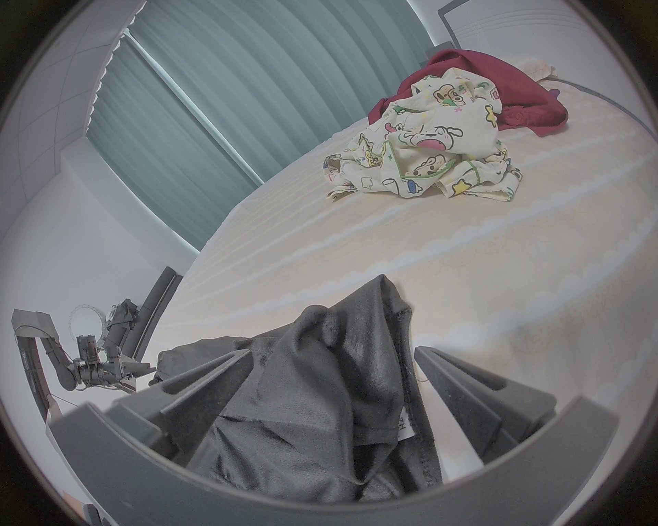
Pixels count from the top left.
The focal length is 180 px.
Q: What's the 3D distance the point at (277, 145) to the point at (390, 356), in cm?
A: About 161.9 centimeters.
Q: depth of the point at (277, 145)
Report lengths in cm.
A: About 126.8 centimeters.
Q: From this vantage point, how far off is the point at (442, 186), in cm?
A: About 16.2 centimeters.
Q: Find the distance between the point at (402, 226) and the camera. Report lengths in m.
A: About 0.181 meters.
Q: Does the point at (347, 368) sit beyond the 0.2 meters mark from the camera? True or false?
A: False.
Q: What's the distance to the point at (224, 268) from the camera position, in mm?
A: About 464 millimeters.
